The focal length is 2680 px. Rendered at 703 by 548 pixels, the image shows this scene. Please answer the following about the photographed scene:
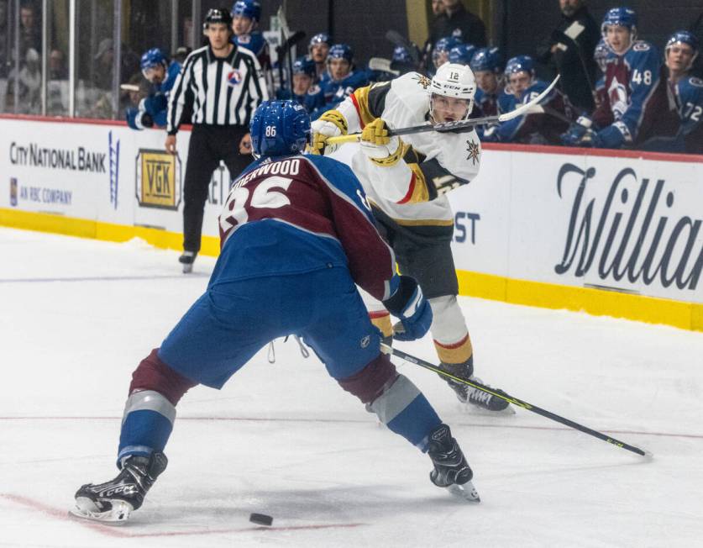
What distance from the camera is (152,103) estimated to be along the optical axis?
1831cm

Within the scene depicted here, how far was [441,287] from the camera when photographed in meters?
9.07

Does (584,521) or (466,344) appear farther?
(466,344)

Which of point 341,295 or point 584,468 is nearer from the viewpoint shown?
point 341,295

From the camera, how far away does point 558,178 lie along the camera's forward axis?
1364 cm

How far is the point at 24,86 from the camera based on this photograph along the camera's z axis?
23.0 metres

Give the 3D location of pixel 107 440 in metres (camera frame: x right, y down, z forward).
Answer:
(-0.72, 0.49, 7.92)

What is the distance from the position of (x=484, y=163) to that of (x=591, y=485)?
23.7ft

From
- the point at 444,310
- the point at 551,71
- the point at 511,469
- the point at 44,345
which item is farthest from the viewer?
the point at 551,71

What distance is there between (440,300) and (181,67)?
28.2 feet

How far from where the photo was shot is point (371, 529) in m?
6.25

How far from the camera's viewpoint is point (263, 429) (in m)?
8.37

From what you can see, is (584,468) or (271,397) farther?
(271,397)

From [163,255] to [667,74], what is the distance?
477 cm

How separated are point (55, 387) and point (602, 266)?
4.40 metres

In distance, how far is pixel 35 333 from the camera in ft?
38.5

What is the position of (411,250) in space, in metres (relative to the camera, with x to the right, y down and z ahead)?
(0.20, -0.08, 9.14)

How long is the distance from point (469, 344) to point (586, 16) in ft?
22.7

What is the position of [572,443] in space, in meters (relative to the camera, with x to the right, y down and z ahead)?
(0.68, 0.52, 8.23)

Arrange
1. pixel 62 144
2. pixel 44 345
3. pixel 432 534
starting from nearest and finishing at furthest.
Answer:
1. pixel 432 534
2. pixel 44 345
3. pixel 62 144

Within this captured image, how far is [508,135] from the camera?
49.9 feet

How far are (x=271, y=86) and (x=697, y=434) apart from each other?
411 inches

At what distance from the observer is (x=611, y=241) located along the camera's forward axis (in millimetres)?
13117
